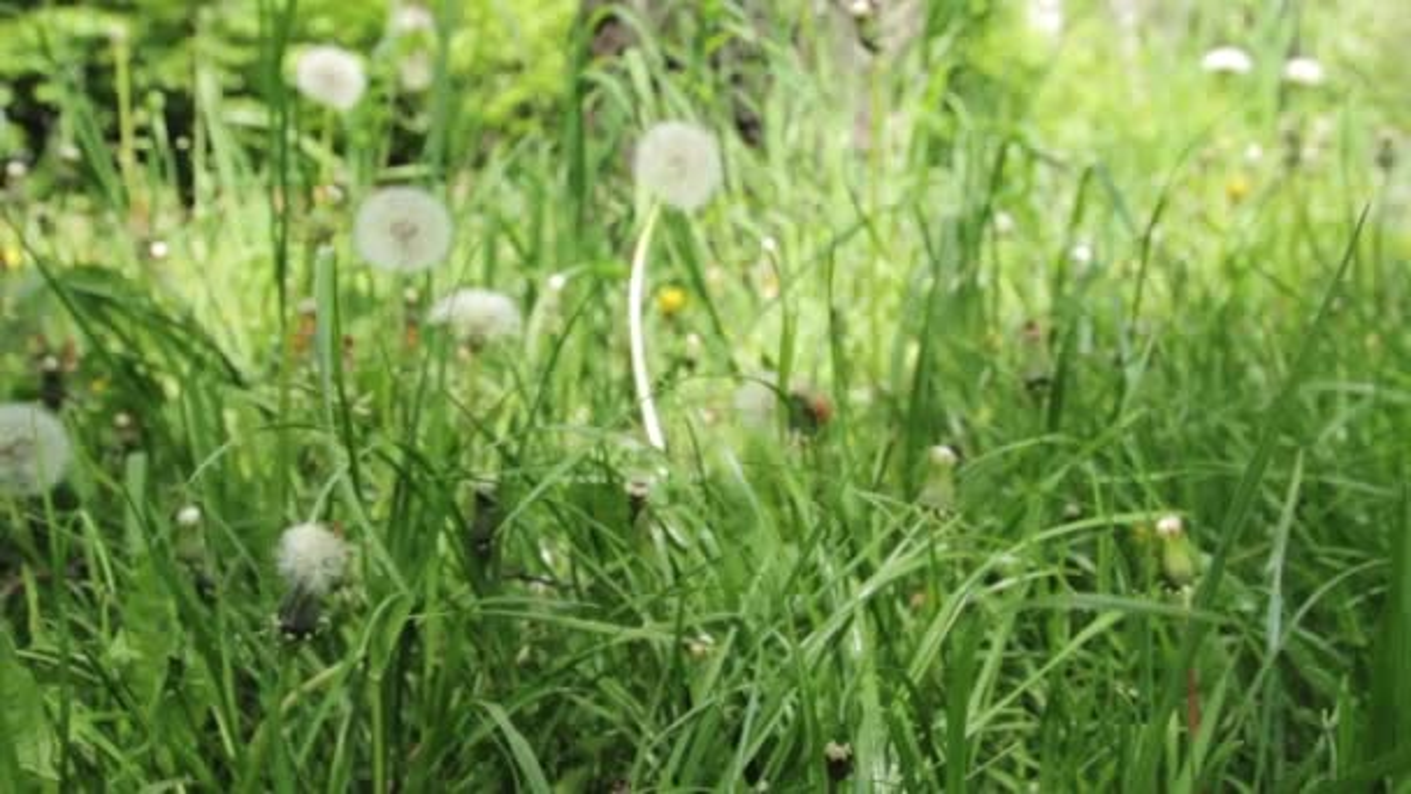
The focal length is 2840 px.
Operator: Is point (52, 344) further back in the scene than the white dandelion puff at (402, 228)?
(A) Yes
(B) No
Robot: A
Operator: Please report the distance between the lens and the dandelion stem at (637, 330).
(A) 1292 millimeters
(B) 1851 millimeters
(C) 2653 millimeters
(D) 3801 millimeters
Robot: A
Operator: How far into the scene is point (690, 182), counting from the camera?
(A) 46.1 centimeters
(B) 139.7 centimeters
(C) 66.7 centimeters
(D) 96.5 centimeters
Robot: B
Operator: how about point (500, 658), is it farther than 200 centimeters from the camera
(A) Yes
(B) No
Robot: B
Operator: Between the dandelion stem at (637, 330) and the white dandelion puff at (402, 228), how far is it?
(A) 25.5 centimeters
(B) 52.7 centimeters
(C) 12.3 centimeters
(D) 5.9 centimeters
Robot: C
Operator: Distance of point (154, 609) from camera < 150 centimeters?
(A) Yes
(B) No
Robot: A
